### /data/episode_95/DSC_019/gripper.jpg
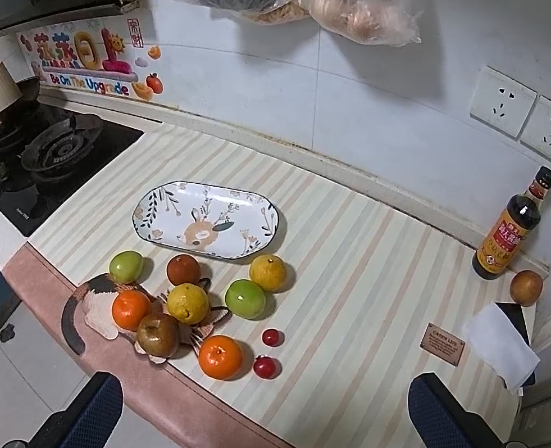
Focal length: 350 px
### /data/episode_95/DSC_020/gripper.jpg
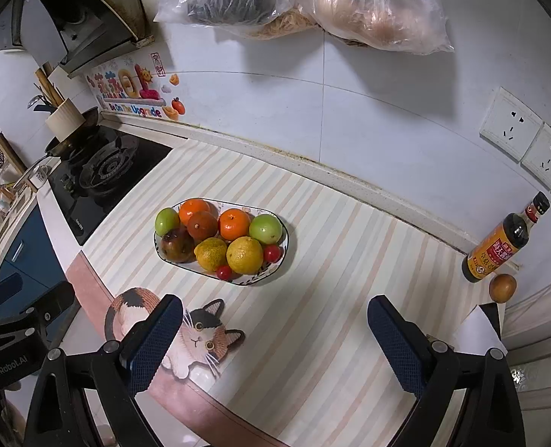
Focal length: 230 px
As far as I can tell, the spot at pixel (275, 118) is 457 millimeters from the camera.
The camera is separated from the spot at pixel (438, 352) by 60 millimeters.
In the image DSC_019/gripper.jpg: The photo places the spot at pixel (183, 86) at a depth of 774 millimeters.
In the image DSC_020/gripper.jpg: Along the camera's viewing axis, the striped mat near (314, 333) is 345 millimeters out.
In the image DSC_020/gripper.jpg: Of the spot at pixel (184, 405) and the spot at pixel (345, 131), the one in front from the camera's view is the spot at pixel (184, 405).
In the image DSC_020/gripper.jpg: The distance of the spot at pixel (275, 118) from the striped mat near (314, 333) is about 419 millimeters.
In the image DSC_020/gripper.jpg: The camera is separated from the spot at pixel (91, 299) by 392 millimeters.
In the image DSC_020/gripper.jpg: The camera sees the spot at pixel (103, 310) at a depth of 379 millimeters.
